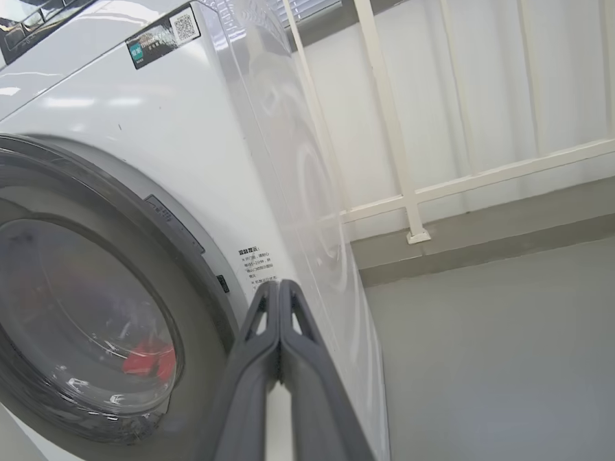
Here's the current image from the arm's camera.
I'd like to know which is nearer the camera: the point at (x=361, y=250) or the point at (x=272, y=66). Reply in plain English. When the point at (x=361, y=250) and the point at (x=272, y=66) are compared by distance to the camera, the closer is the point at (x=272, y=66).
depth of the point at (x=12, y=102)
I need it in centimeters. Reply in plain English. The point at (x=12, y=102) has a depth from the camera of 28.9 cm.
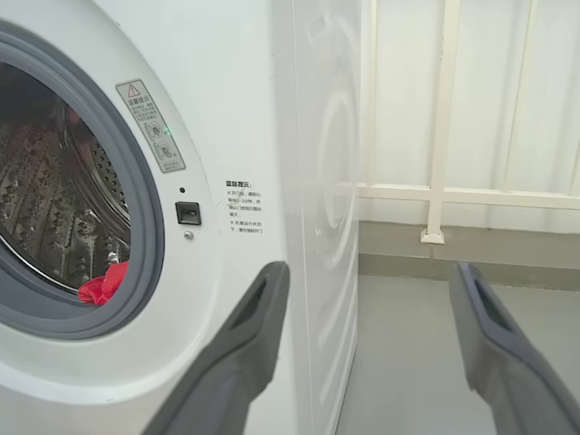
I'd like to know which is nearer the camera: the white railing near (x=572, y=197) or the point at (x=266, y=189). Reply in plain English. When the white railing near (x=572, y=197) and the point at (x=266, y=189) are compared by distance to the camera, the closer is the point at (x=266, y=189).
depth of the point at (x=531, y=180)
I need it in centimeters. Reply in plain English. The point at (x=531, y=180) has a depth from the camera of 104.5 cm.
